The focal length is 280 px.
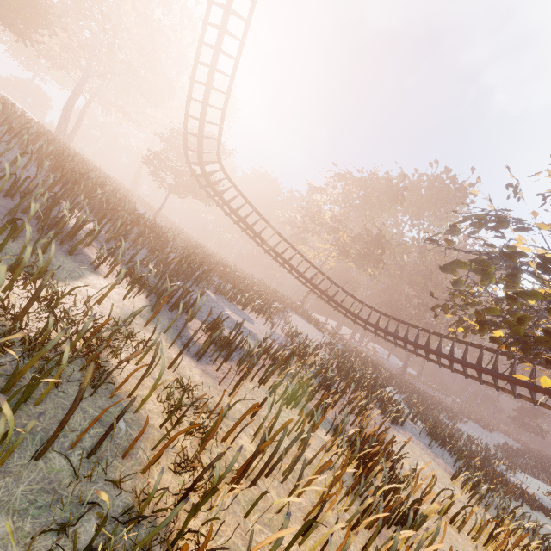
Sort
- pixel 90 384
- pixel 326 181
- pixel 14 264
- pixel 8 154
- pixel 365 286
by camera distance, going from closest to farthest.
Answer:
pixel 90 384 < pixel 14 264 < pixel 8 154 < pixel 326 181 < pixel 365 286

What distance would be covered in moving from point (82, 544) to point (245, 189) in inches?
3215

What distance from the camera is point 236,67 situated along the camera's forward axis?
620 inches

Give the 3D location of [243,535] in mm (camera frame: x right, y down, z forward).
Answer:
(-459, 3693, 3920)

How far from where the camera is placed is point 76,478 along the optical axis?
3025mm

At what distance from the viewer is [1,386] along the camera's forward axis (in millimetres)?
3428

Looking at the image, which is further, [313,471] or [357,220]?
[357,220]

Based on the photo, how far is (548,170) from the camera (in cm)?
1048

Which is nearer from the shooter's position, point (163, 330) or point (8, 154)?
point (163, 330)

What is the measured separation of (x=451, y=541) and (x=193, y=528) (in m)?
8.57

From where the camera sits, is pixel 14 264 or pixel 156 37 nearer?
pixel 14 264

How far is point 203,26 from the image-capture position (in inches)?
584

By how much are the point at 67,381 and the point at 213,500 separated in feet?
9.09

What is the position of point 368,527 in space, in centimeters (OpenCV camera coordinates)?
(195, 530, 579)

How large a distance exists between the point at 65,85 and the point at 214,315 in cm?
7091

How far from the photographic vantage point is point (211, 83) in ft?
49.9

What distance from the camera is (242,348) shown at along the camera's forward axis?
10.8m

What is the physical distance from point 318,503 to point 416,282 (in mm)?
52335

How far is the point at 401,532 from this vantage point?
527 centimetres

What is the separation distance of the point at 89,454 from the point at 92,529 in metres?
0.80

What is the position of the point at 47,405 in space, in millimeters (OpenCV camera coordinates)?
(-3008, 1711, 3639)

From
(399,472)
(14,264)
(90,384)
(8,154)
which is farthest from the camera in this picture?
(8,154)

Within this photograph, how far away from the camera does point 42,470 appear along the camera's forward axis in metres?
3.00
